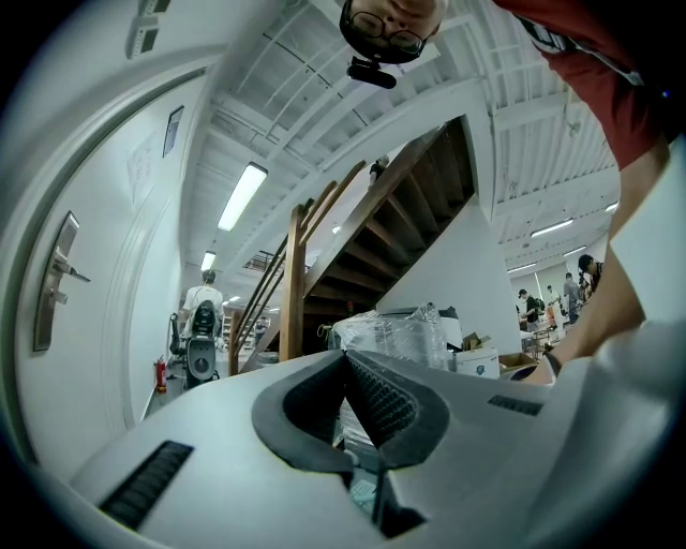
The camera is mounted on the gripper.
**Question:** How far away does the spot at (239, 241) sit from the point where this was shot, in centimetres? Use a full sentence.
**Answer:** The distance between the lens and the spot at (239, 241) is 339.6 centimetres.

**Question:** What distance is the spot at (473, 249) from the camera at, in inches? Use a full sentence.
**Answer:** The estimated depth of the spot at (473, 249) from the camera is 83.3 inches.

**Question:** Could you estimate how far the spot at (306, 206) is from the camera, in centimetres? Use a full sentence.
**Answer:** The spot at (306, 206) sits 215.7 centimetres from the camera.

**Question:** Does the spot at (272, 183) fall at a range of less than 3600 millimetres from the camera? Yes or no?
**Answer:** Yes

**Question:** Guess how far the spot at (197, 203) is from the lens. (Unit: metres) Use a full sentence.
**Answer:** The camera is separated from the spot at (197, 203) by 2.108 metres.

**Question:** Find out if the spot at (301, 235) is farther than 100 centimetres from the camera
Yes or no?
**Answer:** Yes

